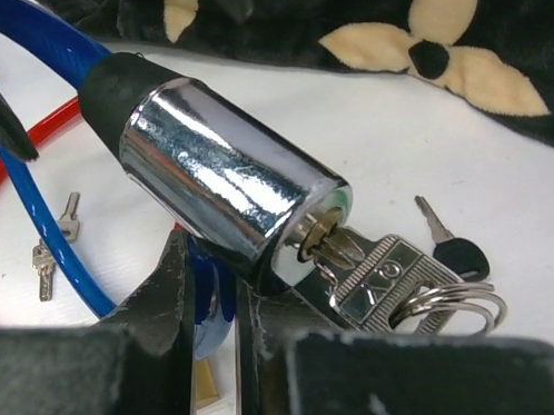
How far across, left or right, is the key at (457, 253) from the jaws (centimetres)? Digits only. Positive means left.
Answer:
-13.1
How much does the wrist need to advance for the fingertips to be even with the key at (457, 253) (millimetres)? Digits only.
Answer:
58
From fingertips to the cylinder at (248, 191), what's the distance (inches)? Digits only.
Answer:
2.7
